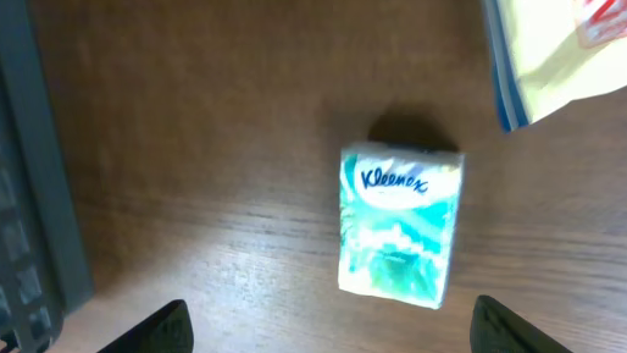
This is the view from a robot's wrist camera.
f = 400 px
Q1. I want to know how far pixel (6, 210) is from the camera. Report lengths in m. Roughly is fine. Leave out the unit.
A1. 0.26

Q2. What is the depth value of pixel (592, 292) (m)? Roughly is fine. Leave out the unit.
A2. 0.18

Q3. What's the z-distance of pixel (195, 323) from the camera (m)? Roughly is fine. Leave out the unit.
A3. 0.31

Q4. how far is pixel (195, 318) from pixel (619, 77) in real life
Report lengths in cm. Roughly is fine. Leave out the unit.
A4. 30

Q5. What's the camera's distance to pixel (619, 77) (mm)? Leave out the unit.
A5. 126

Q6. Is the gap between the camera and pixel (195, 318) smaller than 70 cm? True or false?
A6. True.

